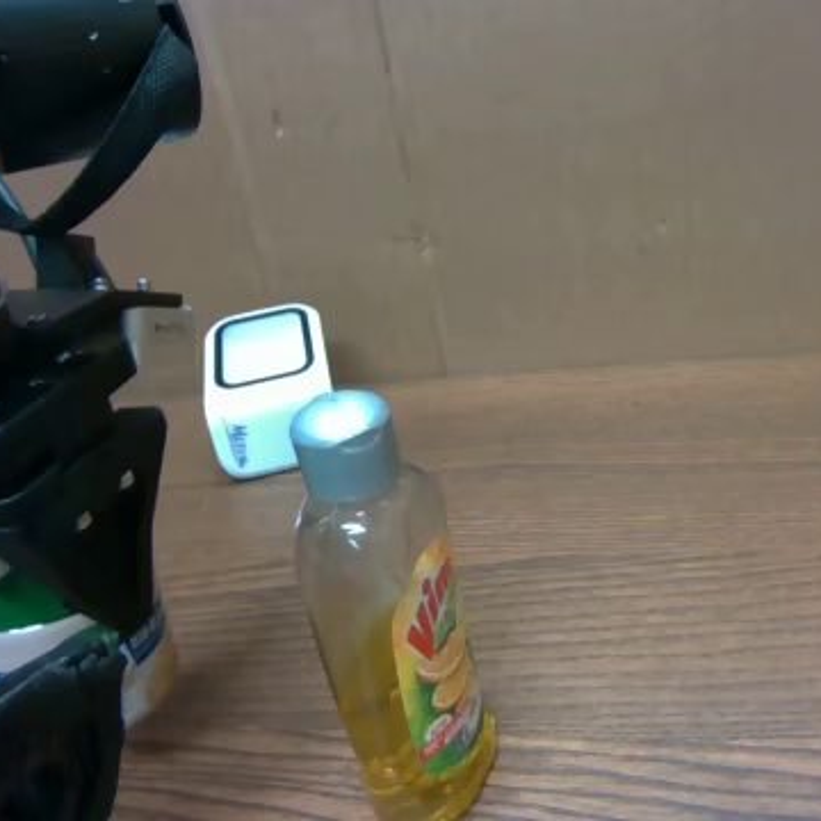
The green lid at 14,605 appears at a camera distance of 23.5 cm.
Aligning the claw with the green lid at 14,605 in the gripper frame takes 16.0 cm to the left and 8.4 cm down.
